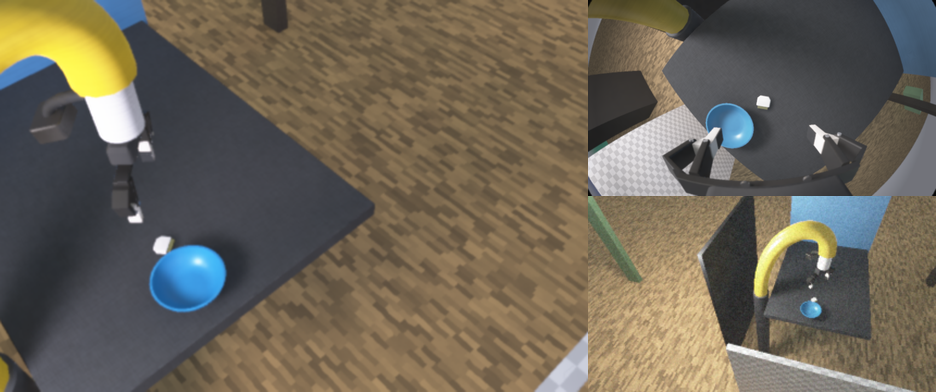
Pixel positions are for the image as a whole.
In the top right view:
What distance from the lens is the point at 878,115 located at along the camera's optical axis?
111.7cm

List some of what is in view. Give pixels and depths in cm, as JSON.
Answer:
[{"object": "bowl", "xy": [731, 124], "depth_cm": 27.1}, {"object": "plug", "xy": [763, 102], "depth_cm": 25.8}]

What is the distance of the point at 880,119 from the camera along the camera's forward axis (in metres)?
1.131

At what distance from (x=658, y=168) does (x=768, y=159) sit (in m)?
0.458

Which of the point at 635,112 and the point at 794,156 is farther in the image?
the point at 635,112

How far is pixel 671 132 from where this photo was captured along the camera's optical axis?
0.508m

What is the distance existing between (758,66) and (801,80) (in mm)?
99

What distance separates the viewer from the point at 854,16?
222 millimetres

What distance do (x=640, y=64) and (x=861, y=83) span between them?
6.421ft

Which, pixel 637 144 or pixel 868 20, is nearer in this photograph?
pixel 868 20

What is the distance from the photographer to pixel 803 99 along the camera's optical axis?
0.874 ft

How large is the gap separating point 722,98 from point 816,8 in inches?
12.39

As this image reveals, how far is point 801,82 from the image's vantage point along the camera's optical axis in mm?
258

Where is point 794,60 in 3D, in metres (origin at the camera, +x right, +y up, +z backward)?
(0.071, 0.081, -0.249)

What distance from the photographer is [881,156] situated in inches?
51.00

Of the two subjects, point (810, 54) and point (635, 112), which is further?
point (635, 112)

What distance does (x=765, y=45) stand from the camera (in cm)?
24.2

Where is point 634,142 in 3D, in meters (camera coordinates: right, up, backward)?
(-0.518, -0.181, -0.271)
